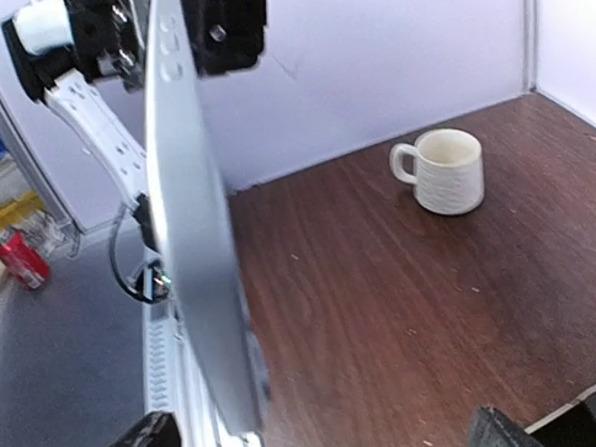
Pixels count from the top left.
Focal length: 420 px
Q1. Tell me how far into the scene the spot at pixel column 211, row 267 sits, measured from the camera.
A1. 0.075 m.

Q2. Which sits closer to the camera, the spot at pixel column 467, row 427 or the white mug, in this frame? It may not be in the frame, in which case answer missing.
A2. The spot at pixel column 467, row 427.

